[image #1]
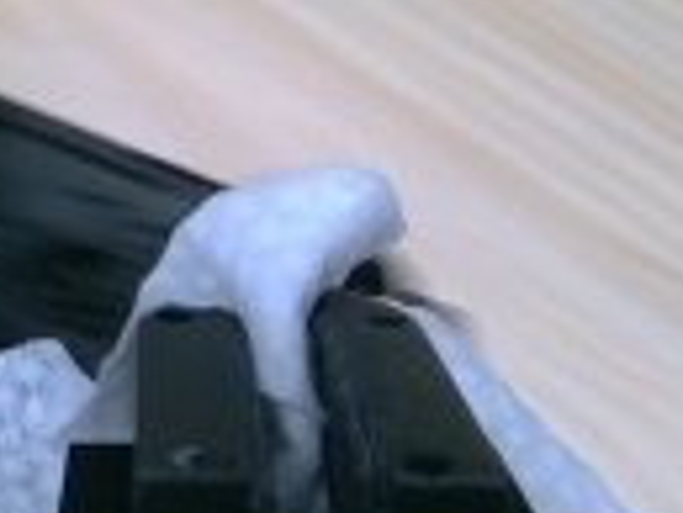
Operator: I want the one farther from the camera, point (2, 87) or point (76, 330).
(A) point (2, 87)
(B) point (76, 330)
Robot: A
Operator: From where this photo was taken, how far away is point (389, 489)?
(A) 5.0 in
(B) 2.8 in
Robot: B
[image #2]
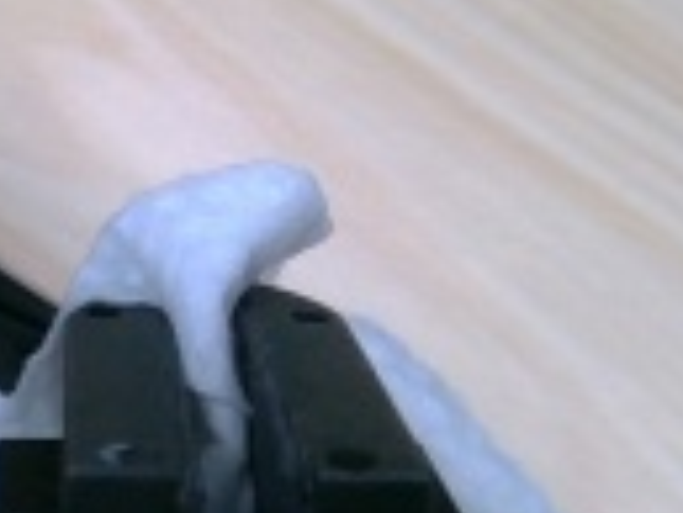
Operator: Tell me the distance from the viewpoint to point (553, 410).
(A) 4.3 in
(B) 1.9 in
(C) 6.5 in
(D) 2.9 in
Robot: C
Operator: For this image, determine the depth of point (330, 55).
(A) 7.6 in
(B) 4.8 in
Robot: A
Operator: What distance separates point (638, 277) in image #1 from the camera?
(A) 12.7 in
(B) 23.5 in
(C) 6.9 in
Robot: C
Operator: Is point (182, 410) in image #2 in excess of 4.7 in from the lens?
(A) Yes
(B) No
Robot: B
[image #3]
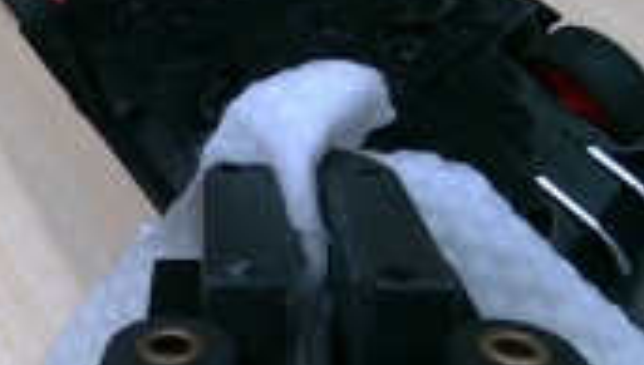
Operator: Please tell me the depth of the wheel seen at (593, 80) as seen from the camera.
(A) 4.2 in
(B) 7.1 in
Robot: A
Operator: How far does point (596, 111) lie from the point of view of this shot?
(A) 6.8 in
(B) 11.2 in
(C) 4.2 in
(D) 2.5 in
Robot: C
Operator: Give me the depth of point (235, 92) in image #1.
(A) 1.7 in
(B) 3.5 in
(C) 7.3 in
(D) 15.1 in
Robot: C
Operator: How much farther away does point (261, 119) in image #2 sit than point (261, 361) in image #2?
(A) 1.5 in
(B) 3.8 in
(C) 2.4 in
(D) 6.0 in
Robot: B
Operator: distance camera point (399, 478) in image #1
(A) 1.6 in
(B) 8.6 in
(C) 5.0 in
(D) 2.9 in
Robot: D
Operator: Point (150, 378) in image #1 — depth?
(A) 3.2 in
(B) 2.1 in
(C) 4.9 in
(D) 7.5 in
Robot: A
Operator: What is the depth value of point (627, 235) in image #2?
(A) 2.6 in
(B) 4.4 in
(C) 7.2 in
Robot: C
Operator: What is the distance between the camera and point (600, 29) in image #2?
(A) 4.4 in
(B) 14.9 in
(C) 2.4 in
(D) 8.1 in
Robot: D
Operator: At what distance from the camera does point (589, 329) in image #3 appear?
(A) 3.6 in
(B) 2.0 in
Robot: A
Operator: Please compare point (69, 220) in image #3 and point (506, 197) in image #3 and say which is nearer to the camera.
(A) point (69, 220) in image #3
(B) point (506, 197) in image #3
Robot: B
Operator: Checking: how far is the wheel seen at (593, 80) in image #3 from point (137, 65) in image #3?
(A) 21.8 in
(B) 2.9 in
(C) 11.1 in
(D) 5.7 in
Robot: B
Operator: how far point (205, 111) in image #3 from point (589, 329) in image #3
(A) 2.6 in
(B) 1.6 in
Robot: A
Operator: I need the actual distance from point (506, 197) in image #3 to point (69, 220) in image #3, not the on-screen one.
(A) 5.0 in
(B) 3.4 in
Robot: B
